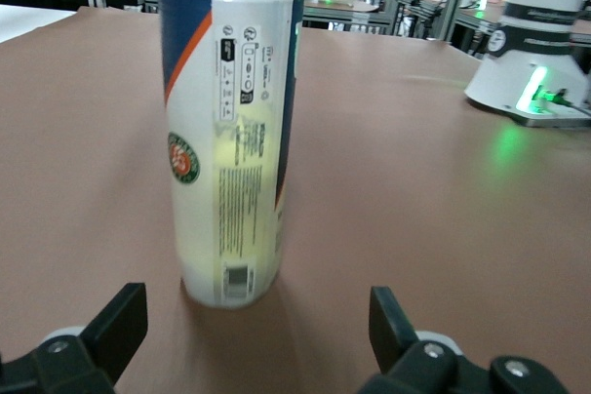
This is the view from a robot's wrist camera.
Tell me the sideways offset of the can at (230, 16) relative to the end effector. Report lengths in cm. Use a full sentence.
Seen from the wrist camera, the can at (230, 16) is offset from the fingertips by 1.1 centimeters left.

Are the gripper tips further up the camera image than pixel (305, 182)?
No.

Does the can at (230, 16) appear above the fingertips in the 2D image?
Yes.

